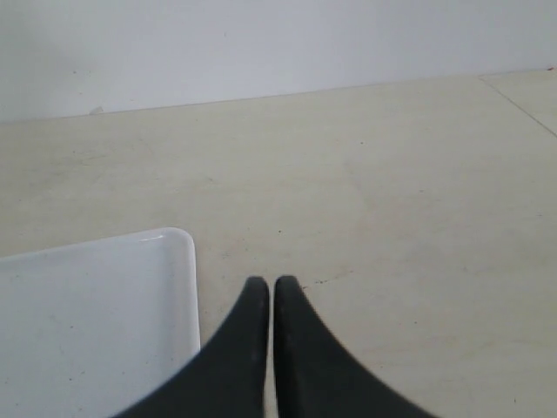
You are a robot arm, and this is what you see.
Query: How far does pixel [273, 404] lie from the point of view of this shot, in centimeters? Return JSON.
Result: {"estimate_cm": 26.7}
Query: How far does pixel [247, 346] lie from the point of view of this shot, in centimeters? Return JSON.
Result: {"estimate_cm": 8.0}
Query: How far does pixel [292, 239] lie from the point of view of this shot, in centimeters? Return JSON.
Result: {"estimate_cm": 39.2}
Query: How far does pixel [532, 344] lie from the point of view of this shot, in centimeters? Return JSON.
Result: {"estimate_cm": 28.9}
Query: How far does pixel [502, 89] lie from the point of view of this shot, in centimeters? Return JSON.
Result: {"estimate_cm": 62.5}
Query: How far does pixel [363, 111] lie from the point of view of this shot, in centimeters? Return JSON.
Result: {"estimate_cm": 60.1}
